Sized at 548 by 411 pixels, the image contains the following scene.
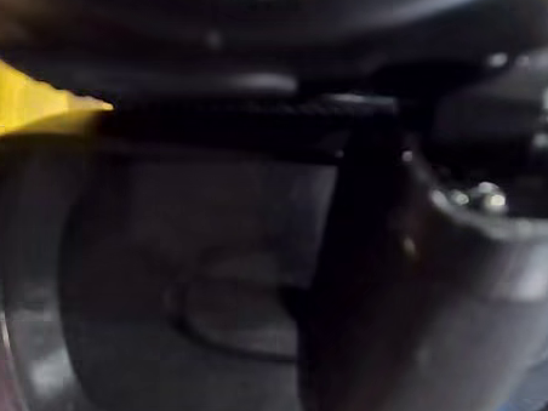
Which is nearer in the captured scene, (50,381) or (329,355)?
(329,355)

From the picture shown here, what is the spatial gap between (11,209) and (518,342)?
0.102 meters

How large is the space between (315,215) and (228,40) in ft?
0.147

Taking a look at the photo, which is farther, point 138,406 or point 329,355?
point 138,406

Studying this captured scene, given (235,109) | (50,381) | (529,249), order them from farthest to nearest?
(50,381), (235,109), (529,249)

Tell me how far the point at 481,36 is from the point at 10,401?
13.7 centimetres

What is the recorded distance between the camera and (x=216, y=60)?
4.6 cm

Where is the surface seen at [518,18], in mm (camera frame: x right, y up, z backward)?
(28, 22, -44)

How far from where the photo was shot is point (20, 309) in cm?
9.3

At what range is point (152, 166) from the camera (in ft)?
0.262

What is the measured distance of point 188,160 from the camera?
0.079 meters

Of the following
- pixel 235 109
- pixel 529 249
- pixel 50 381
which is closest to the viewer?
pixel 529 249

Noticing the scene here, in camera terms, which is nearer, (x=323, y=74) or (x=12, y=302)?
(x=323, y=74)

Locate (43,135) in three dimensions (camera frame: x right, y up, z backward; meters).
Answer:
(-0.052, 0.016, -0.079)

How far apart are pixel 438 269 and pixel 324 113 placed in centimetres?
3.5

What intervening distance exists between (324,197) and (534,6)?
0.152 ft

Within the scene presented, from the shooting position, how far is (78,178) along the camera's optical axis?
81mm

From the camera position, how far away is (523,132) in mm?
49

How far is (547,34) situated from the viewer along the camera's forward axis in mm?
45

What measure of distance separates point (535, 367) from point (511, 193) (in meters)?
0.134

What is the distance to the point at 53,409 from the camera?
0.345ft

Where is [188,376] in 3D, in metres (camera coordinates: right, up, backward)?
(-0.026, -0.051, -0.107)

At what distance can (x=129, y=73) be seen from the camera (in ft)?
0.162
